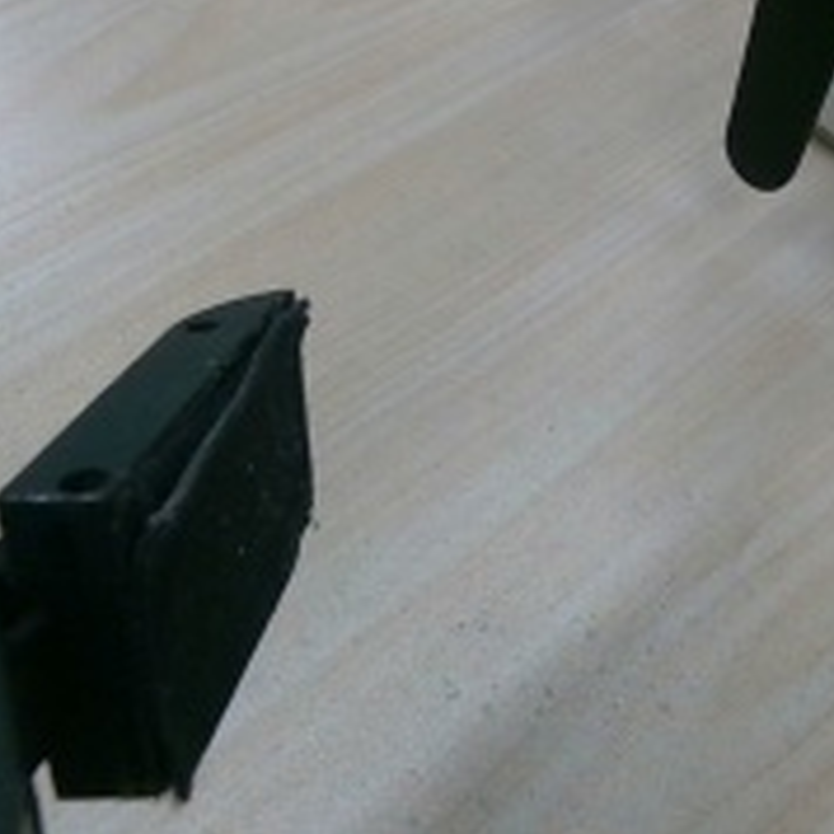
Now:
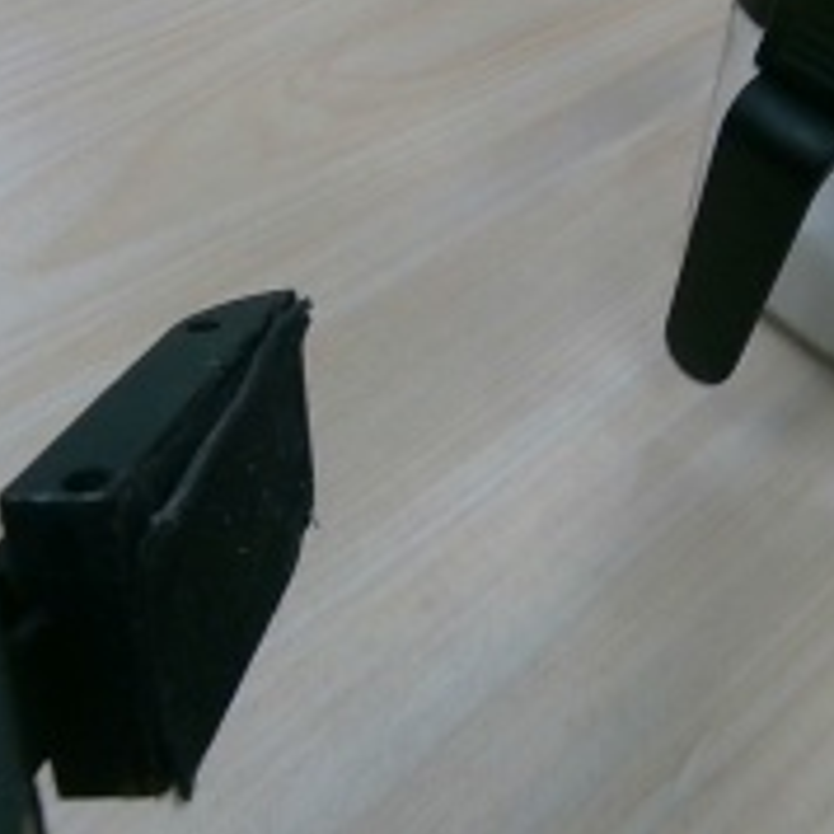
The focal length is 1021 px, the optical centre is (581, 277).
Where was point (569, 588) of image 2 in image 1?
[633, 386]
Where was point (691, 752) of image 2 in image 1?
[756, 533]
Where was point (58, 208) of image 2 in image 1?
[129, 54]
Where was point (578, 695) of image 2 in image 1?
[643, 482]
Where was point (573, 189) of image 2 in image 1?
[632, 32]
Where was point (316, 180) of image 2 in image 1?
[377, 27]
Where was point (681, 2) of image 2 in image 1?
out of view
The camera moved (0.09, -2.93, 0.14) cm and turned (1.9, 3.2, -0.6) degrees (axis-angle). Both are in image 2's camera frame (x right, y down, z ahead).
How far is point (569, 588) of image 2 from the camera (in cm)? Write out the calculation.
Match in image 1: (633, 386)
Lens distortion: small
With the camera's turn undone = (633, 386) rotated by (-1.9, -3.2, 0.6) degrees = (575, 420)
Parallax in y = 420 - 588 = -168 px
Pixels from centre = 420 - 277 = 143 px
Depth = (focal length × move down - pixels from centre × move ahead) / parallax = (1021 × (-2.93) - 143 × 0.14) / (-168) = (-2991.53 - 20.02) / (-168) = -3011.55 / (-168) = 17.9 cm
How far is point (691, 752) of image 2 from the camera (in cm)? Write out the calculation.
Match in image 1: (756, 533)
Lens distortion: small
With the camera's turn undone = (756, 533) rotated by (-1.9, -3.2, 0.6) degrees = (696, 569)
Parallax in y = 569 - 752 = -183 px
Pixels from centre = 569 - 277 = 292 px
Depth = (focal length × move down - pixels from centre × move ahead) / parallax = (1021 × (-2.93) - 292 × 0.14) / (-183) = (-2991.53 - 40.88) / (-183) = -3032.41 / (-183) = 16.6 cm
